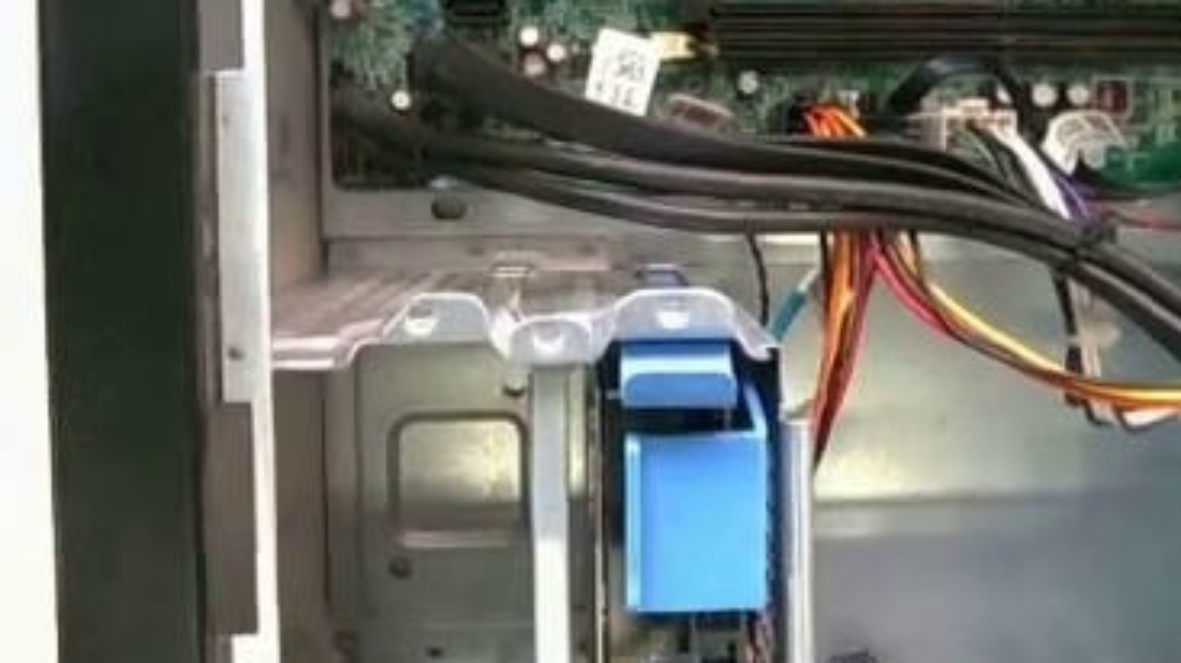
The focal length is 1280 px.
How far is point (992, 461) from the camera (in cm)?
35.5
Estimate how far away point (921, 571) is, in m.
0.354
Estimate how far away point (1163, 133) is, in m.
0.338
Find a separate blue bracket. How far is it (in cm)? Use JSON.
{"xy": [699, 484], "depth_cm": 18.8}
